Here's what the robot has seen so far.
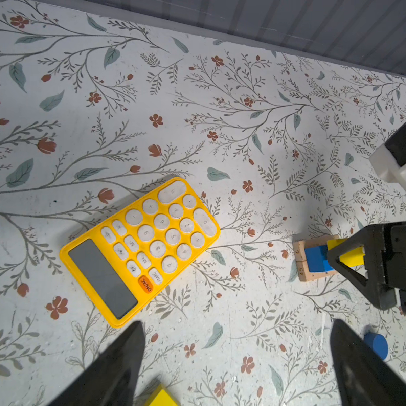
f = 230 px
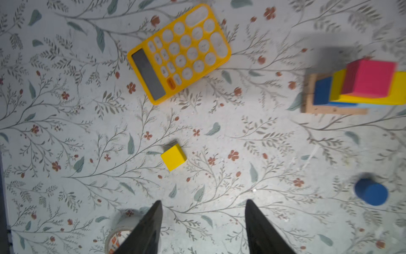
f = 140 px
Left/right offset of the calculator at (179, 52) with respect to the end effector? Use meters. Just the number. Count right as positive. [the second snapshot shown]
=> -0.033
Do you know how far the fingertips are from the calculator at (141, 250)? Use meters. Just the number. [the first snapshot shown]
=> 0.167
